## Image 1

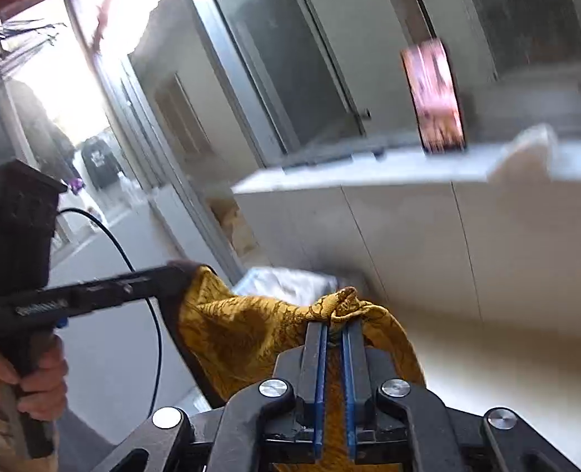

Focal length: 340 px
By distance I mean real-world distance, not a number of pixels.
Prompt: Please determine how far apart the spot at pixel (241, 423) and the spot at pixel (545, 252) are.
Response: Around 34.6 centimetres

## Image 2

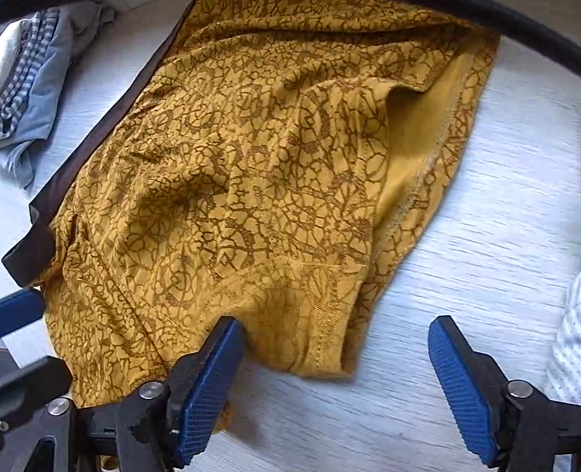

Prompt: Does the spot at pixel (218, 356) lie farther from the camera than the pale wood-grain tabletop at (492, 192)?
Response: Nope

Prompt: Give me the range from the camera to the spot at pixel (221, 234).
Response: Around 16.6 centimetres

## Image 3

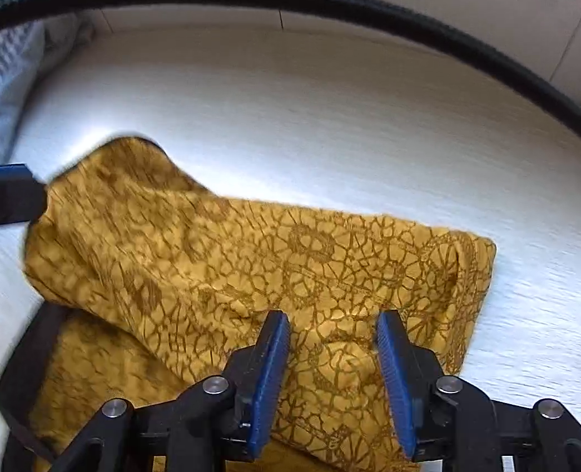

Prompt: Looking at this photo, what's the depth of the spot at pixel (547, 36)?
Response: Around 13.2 centimetres

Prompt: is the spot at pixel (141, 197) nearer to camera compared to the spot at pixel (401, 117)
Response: Yep

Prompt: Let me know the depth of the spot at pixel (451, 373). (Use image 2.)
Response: Around 8.9 centimetres

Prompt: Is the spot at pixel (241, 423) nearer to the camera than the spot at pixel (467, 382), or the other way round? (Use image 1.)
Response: The spot at pixel (241, 423)

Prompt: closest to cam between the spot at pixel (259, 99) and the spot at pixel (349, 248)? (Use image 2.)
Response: The spot at pixel (349, 248)

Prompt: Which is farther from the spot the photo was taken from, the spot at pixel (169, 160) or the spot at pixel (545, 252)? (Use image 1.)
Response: The spot at pixel (169, 160)

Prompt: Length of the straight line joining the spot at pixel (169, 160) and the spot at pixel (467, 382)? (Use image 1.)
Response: Around 150.1 centimetres

